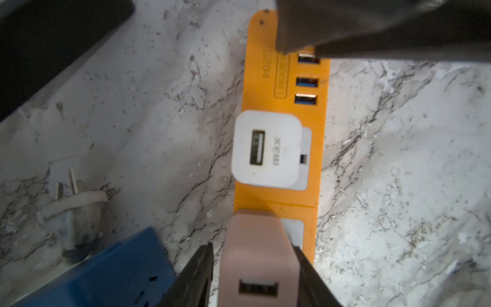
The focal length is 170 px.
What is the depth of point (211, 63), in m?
0.13
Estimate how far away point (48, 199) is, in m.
0.14
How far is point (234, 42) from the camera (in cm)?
13.1
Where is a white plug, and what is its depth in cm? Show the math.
Position in the image: (266, 149)
Edge pixels: (233, 146), (300, 152)
Size in the image = sqrt((300 - 233)^2 + (152 - 146)^2) = 67 px
Physical size ≈ 2.5 cm
Distance from the camera = focal length * physical size / size in the image = 170 * 2.5 / 67 = 6.3 cm
